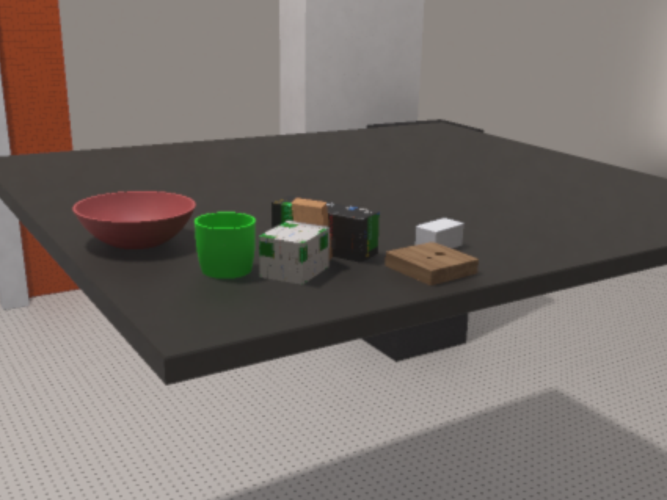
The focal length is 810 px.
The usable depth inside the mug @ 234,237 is 5.4 cm.
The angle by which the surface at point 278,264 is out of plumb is 0 degrees.
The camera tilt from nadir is 72 degrees.
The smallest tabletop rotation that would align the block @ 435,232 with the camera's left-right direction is 44 degrees.
